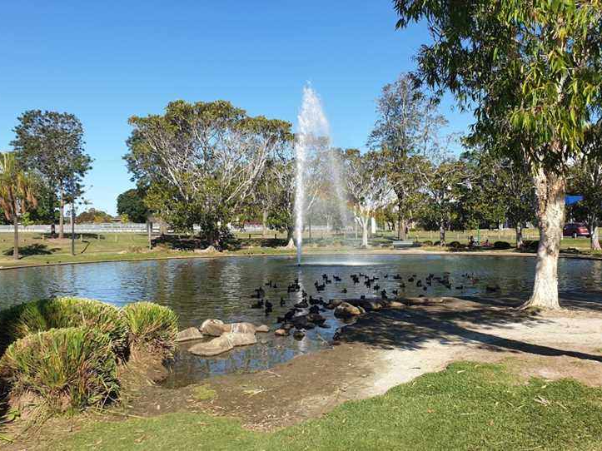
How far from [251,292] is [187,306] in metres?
4.73

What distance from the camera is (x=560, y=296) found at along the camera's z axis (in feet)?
64.7

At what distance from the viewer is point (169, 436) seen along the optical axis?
7080 mm

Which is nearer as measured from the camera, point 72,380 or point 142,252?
point 72,380

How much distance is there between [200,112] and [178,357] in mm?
43089

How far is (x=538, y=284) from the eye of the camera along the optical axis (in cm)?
1567

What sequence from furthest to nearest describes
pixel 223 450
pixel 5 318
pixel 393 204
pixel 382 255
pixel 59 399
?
pixel 393 204, pixel 382 255, pixel 5 318, pixel 59 399, pixel 223 450

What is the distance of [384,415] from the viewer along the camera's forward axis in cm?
710

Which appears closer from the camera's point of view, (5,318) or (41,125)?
(5,318)

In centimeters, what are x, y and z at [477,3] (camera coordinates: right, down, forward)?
(325, -409, 834)

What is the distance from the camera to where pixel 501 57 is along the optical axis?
387 inches

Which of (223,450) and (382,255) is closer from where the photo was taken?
(223,450)

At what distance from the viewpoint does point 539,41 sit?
7375mm

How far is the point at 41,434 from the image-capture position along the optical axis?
7.47 metres

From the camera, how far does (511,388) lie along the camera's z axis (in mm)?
7600

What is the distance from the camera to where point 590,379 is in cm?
766

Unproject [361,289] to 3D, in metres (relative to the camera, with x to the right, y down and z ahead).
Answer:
(3.45, 3.60, 25.89)

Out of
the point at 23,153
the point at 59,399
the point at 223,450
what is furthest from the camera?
the point at 23,153

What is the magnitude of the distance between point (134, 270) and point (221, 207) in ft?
54.5

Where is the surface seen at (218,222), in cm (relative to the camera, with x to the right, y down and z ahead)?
(-985, -34, 5573)

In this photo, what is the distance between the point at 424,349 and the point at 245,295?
14345mm

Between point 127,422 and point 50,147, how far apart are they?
75.1 metres

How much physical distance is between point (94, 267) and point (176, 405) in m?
36.6
